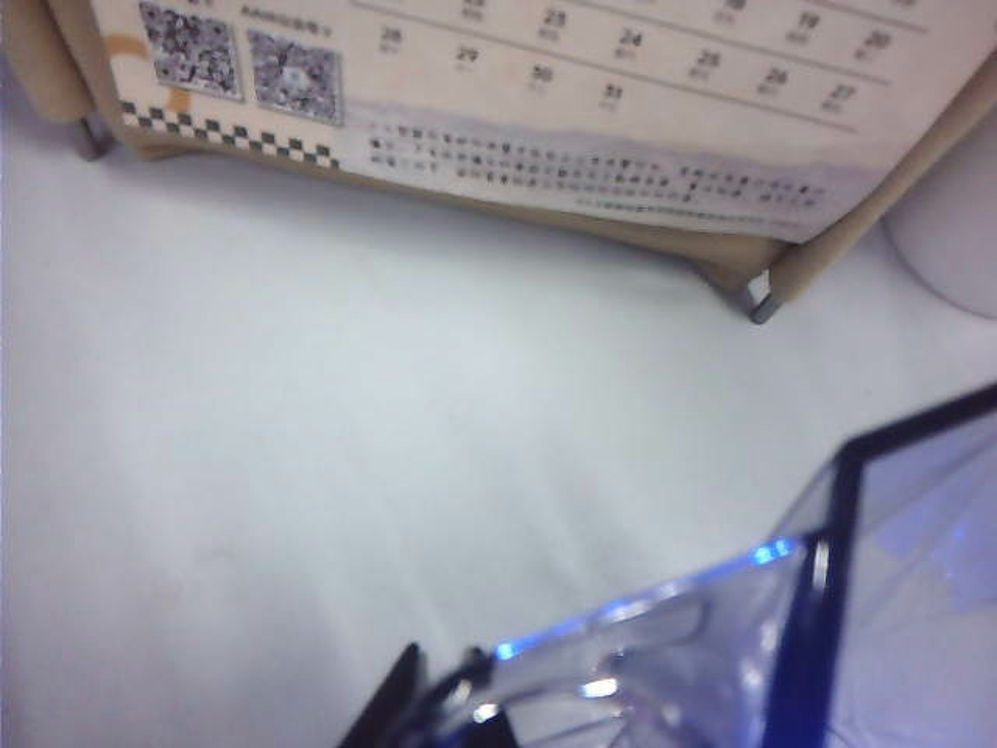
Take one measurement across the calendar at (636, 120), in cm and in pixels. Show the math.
Actual span ≈ 17.0 cm
Endpoints: (123, 120), (933, 120)
Span in pixels = 933 - 123 = 810 px
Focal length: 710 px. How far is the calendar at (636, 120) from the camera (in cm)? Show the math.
Depth = focal length * actual span / span in pixels = 710 * 17.0 / 810 = 14.9 cm
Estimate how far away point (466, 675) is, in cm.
15.7
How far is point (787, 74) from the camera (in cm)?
12.9
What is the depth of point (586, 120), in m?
0.14
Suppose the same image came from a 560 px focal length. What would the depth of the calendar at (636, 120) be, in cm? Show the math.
Depth = focal length * actual span / span in pixels = 560 * 17.0 / 810 = 11.8 cm
